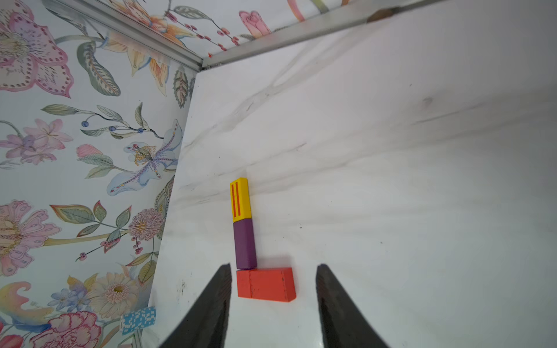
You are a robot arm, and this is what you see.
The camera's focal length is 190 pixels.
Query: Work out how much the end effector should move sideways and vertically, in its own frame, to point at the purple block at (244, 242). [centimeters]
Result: 3.9 centimeters left, 11.7 centimeters down
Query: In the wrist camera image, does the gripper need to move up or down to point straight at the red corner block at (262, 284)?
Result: Down
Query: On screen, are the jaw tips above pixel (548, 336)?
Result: Yes
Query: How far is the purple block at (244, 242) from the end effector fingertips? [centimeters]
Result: Approximately 18.2 centimeters
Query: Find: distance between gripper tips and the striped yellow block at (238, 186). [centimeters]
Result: Approximately 20.4 centimeters
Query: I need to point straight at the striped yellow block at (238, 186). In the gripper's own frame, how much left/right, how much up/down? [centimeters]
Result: 5.2 centimeters left, 6.7 centimeters down
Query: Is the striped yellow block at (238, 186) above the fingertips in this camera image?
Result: Yes
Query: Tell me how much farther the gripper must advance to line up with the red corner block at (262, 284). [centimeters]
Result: Approximately 8.8 centimeters
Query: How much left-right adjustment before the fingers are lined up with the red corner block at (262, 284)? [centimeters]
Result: 1.3 centimeters left
